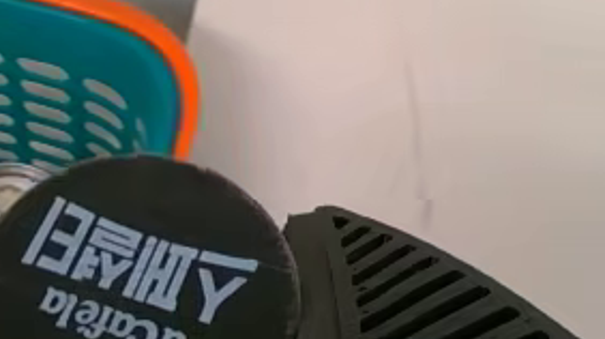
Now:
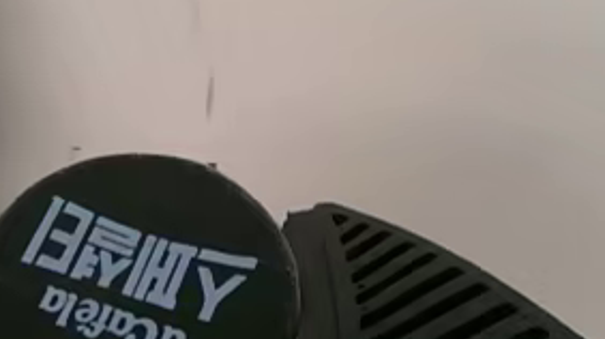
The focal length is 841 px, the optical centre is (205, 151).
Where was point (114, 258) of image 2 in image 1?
moved
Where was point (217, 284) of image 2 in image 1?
moved
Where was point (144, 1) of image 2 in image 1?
[367, 103]
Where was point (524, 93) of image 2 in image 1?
out of view
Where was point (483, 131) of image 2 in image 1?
out of view
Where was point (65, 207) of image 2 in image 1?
on the gripper
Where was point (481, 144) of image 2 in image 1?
out of view
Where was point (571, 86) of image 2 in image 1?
out of view
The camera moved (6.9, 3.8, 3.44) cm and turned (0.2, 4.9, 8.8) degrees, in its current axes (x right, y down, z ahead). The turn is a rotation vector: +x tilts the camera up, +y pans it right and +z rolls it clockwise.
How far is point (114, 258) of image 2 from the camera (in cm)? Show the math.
Same point in image 1: it moved, so can't triangulate
Depth by eye ≈ 10.1 cm
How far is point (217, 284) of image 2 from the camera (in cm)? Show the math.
Same point in image 1: it moved, so can't triangulate
Depth by eye ≈ 9.9 cm
